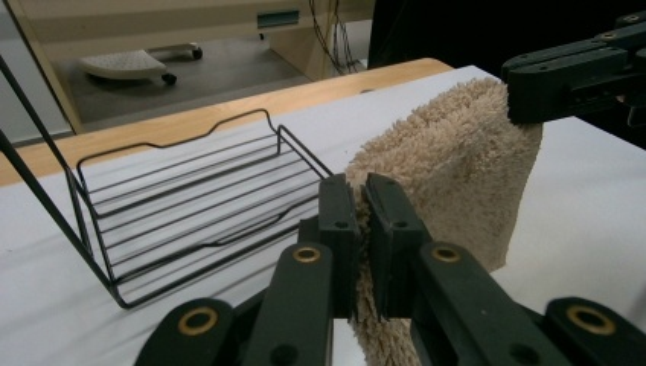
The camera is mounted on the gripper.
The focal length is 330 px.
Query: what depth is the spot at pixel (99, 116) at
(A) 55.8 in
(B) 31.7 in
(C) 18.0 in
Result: (A) 55.8 in
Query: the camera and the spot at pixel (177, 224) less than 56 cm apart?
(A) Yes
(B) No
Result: (A) Yes
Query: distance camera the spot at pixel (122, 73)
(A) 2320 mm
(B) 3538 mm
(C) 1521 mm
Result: (C) 1521 mm
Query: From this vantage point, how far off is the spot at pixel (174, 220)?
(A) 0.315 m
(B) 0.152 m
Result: (A) 0.315 m
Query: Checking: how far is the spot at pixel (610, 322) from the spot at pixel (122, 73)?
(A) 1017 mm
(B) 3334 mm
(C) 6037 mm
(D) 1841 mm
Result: (D) 1841 mm
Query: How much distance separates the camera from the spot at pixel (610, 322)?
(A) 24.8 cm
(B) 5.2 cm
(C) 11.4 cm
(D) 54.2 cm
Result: (B) 5.2 cm
